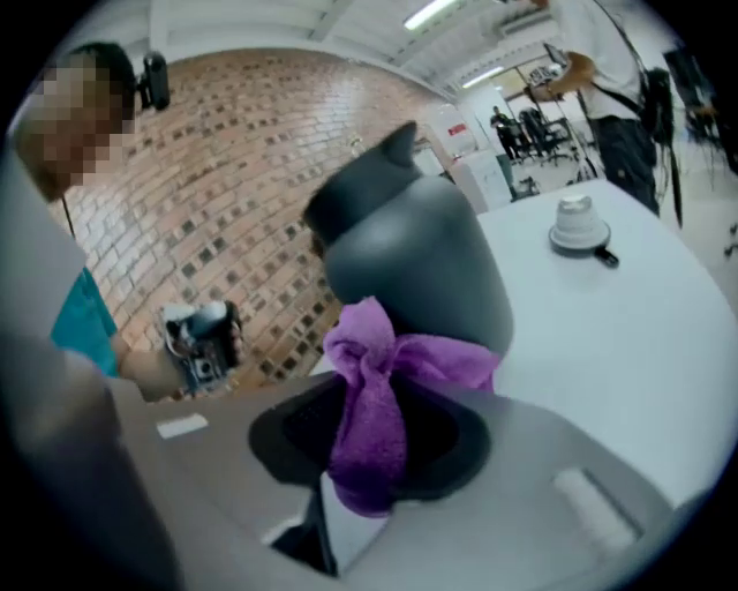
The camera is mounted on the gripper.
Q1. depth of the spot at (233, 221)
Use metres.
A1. 0.511

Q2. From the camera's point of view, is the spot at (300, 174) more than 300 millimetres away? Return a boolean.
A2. True

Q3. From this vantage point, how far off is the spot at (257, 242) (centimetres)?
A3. 56.6

